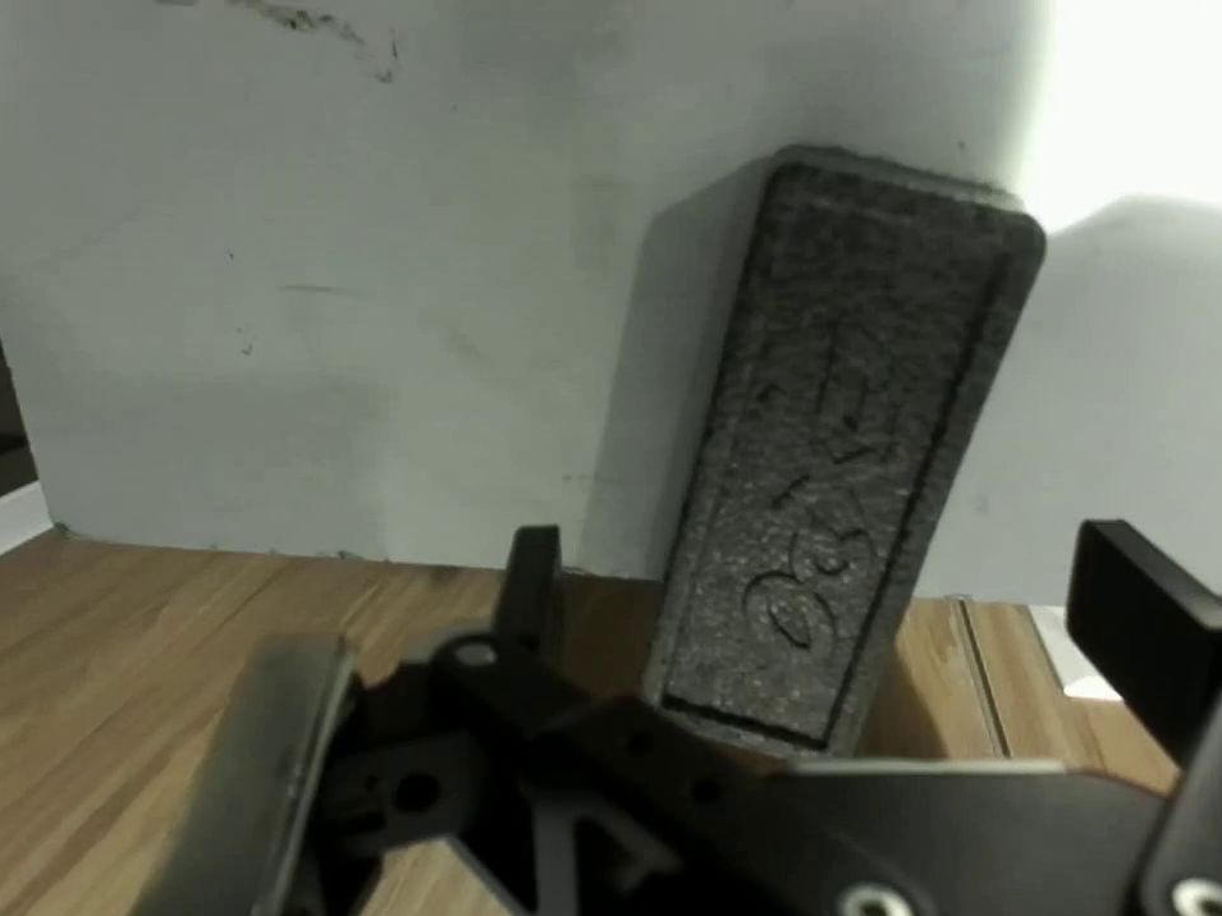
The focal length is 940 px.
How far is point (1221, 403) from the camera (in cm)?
18.8
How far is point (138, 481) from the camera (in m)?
0.25
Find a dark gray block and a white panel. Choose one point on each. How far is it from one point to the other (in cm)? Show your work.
Dark gray block: pixel (846, 449), depth ≈ 18.5 cm
White panel: pixel (347, 321), depth ≈ 22.1 cm
Difference in the image plane ≈ 11.4 cm
Depth difference = 22.1 - 18.5 = 3.6 cm
Distance = sqrt(difference in the image plane^2 + depth difference^2) = sqrt(11.4^2 + 3.6^2) = 12.0 cm
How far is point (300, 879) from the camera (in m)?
0.08
